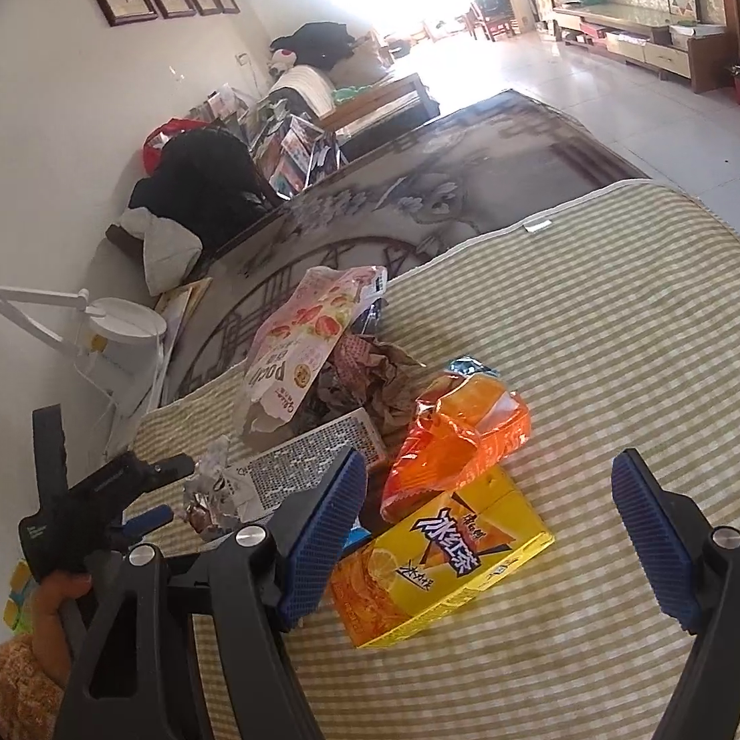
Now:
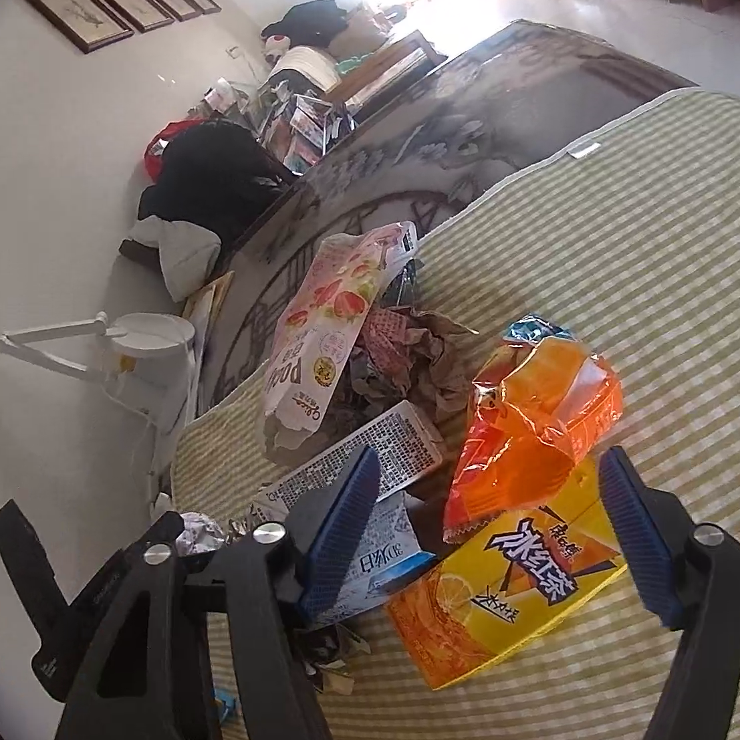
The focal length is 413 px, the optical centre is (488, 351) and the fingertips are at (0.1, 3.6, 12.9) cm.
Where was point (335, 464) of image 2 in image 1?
[299, 451]
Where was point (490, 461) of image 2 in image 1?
[423, 454]
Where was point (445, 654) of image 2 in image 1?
[370, 615]
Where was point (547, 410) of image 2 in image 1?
[470, 423]
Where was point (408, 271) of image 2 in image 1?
[375, 308]
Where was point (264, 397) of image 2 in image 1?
[245, 390]
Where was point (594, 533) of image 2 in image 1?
[497, 523]
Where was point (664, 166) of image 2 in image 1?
[599, 247]
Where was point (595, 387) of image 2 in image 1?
[509, 413]
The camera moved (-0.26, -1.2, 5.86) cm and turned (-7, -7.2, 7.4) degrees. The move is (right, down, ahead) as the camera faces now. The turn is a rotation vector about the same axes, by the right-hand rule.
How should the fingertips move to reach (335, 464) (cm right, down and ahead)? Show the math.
Same point in image 1: (299, 451)
Lens distortion: too large to triangulate
Depth ≈ 19.5 cm
Right of the camera ≈ -7.8 cm
Down from the camera ≈ 5.8 cm
From the fingertips = (right, down, depth) − fingertips = (-7.8, 5.8, 19.5) − (0.1, 3.6, 12.9) = (-7.9, 2.2, 6.6) cm
Between the fingers? no
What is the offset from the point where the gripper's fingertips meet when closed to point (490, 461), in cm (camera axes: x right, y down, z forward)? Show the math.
Same point in image 1: (423, 454)
Lens distortion: small
Without the rotation = (423, 454) rotated by (7, 7.2, -7.4) degrees = (486, 405)
Shift in y = 405 − 461 = -56 px
Pixels from centre = 405 − 351 = 54 px
Depth = (focal length × move down − pixels from centre × move ahead) / shift = (413 × (-1.2) − 54 × 5.86) / (-56) = (-495.6 − 316.44) / (-56) = -812.04 / (-56) = 14.5 cm
Right of the camera = (x − centre x) × depth / focal length = (490 − 488) × 14.5 / 413 = 0.1 cm
Down from the camera = (y − centre y) × depth / focal length = (461 − 351) × 14.5 / 413 = 3.9 cm
From the fingertips = (right, down, depth) − fingertips = (0.1, 3.9, 14.5) − (0.1, 3.6, 12.9) = (0.0, 0.3, 1.6) cm
Between the fingers? maybe
